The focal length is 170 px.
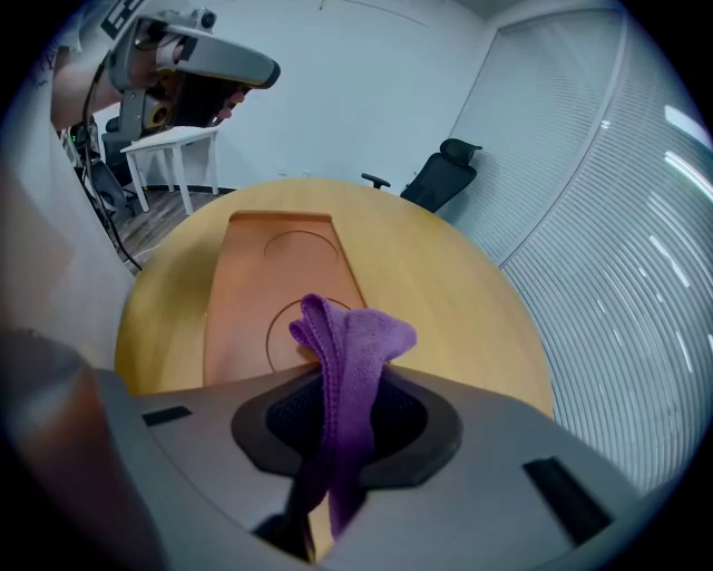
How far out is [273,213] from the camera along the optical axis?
0.210 metres

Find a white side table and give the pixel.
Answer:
[172, 151]

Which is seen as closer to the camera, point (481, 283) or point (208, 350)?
point (208, 350)

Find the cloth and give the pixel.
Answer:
(345, 358)

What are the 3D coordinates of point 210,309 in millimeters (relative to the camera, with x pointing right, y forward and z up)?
(-129, 123, -25)

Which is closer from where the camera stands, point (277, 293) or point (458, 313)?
point (277, 293)

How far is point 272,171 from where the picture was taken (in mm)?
1578

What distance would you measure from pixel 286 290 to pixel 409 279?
10.06 inches

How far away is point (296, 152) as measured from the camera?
144.3cm

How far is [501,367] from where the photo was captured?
0.847ft

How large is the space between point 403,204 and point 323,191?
339 mm

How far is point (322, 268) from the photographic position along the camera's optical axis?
0.622 ft

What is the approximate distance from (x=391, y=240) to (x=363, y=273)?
0.164 metres

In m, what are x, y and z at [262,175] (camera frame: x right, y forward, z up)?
(-1.050, 1.599, 1.212)

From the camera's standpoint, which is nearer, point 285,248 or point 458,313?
point 285,248

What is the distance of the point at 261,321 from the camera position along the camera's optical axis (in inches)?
5.23

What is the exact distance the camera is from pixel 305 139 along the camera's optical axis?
1354 mm

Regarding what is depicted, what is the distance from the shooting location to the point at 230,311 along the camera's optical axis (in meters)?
0.129

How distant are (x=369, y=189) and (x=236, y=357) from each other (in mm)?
715
